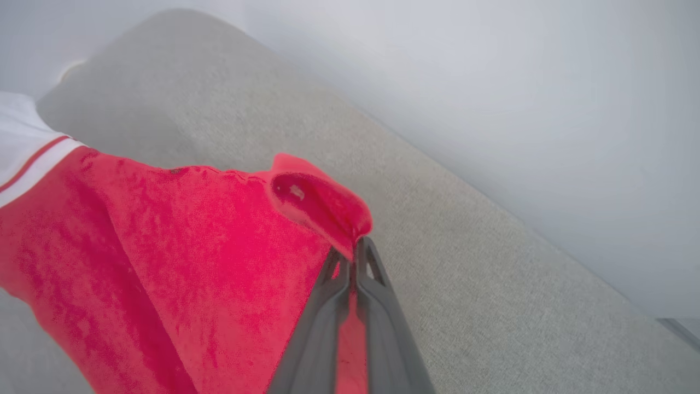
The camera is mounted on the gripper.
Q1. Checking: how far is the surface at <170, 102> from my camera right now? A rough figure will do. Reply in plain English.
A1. The surface at <170, 102> lies at roughly 36cm from the camera.

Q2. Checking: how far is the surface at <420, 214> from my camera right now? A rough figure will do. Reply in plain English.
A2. The surface at <420, 214> lies at roughly 31cm from the camera.

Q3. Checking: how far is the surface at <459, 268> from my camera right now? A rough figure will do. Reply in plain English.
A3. The surface at <459, 268> lies at roughly 28cm from the camera.

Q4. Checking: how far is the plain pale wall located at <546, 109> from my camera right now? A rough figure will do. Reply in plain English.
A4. The plain pale wall located at <546, 109> lies at roughly 29cm from the camera.

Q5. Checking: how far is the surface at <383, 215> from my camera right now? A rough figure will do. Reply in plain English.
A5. The surface at <383, 215> lies at roughly 30cm from the camera.

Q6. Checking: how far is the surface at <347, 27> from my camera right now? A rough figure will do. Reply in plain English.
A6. The surface at <347, 27> lies at roughly 37cm from the camera.

